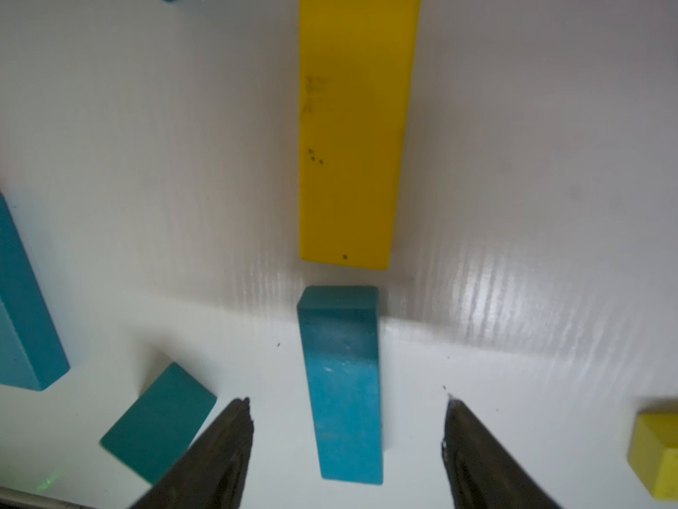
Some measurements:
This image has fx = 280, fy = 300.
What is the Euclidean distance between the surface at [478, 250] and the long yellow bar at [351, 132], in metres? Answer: 0.058 m.
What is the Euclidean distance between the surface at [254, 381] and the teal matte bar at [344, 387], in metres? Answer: 0.053 m.
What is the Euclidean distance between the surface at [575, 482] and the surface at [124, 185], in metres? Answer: 0.230 m.
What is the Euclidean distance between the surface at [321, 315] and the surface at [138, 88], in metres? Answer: 0.094 m.
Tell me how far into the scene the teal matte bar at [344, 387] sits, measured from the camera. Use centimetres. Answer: 11.1 cm.
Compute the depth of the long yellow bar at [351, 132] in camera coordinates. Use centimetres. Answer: 7.8 cm.
